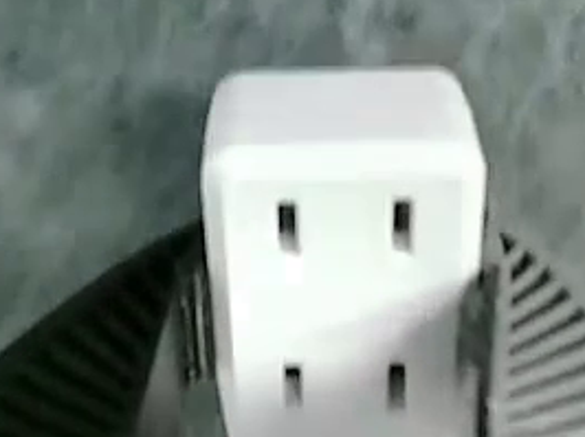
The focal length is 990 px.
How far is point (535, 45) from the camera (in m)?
0.126
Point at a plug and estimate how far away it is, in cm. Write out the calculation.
Location: (341, 174)
Edge pixels: (210, 279), (473, 279)
Apparent span = 473 - 210 = 263 px
True span: about 3.0 cm
Depth = focal length * true span / apparent span = 990 * 3.0 / 263 = 11.3 cm
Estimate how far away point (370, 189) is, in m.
0.105
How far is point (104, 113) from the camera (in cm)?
13.2
